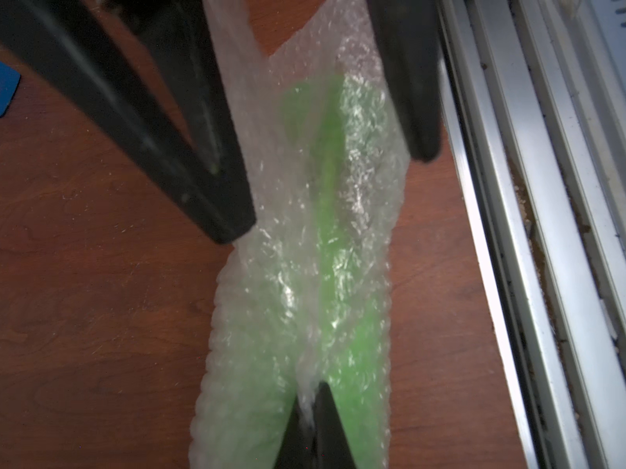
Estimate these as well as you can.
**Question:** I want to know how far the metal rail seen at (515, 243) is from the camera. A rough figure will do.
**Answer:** roughly 17 centimetres

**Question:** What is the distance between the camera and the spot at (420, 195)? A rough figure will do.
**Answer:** roughly 19 centimetres

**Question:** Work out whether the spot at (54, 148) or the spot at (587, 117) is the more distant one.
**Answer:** the spot at (54, 148)

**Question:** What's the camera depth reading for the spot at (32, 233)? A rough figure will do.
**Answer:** roughly 24 centimetres

